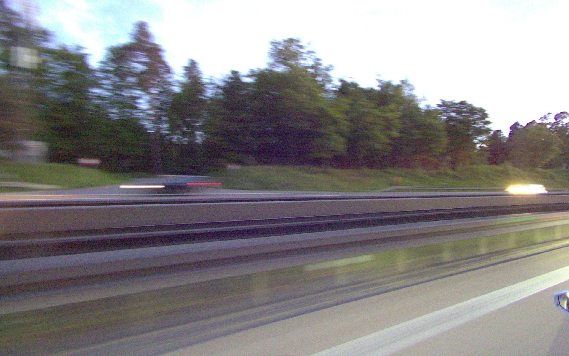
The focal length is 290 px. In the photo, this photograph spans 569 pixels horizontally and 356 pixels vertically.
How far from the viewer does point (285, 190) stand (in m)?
31.9

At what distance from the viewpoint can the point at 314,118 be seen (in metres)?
44.4

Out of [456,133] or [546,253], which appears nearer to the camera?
[546,253]

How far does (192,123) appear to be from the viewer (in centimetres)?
6621

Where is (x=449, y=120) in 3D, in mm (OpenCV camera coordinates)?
(32578, -11367, 58392)

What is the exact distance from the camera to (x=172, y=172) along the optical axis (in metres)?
65.8

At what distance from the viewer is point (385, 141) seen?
4799 centimetres

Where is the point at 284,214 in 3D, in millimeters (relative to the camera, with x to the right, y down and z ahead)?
(-34, 409, 3560)

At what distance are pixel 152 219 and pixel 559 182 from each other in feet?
313

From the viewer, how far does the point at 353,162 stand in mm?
57553

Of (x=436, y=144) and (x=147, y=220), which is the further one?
(x=436, y=144)

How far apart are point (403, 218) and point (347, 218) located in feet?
6.18

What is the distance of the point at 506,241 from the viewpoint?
7.21m

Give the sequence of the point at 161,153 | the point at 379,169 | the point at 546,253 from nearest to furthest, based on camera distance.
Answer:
1. the point at 546,253
2. the point at 379,169
3. the point at 161,153

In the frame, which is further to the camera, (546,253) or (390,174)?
(390,174)

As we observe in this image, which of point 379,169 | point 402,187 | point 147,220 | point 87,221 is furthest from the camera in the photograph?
point 379,169

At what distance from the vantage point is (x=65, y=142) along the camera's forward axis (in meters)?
49.6

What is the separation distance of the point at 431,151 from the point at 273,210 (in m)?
54.6

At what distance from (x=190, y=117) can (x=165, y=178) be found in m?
24.6

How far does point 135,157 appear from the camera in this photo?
6209 cm

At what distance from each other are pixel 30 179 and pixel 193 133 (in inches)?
1568

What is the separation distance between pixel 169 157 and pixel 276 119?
4637 centimetres

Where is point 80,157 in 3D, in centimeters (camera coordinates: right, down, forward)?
(-3912, -413, 5535)
